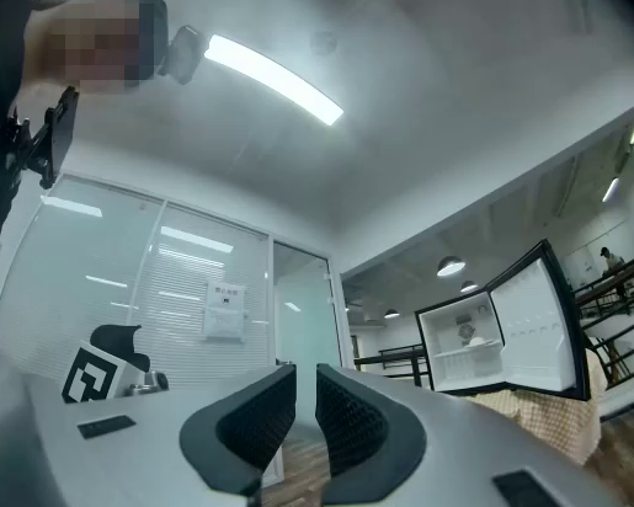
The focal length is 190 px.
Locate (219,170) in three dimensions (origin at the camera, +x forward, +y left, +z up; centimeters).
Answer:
(198.6, 113.5, 101.6)

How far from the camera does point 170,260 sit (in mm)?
1183

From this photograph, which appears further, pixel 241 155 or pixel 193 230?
pixel 241 155

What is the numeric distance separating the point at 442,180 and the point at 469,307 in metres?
1.553

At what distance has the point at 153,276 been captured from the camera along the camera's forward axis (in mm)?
1049

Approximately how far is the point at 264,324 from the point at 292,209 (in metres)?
1.558

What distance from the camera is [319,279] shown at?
90.38 inches

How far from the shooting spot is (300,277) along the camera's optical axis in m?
2.106

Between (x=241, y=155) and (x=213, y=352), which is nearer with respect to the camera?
(x=213, y=352)

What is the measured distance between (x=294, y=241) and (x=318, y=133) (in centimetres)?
137.4

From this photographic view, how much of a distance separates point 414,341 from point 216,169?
5.311 metres

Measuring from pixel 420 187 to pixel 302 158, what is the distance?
1.511m

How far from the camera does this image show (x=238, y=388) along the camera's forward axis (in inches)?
2.55

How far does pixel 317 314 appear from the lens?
2019mm

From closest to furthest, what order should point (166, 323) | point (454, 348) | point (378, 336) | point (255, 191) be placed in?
point (454, 348), point (166, 323), point (255, 191), point (378, 336)

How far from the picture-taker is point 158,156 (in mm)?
1509

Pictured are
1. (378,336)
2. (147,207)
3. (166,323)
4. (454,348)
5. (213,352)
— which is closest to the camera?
(454,348)

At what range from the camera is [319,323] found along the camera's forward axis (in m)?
1.984

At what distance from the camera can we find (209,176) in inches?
72.90

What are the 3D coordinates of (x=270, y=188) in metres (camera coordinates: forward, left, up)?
(2.405, 0.614, 0.873)

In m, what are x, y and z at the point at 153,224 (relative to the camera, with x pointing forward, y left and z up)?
(1.198, 1.312, 0.270)

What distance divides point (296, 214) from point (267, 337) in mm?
1616

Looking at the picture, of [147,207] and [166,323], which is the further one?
[147,207]
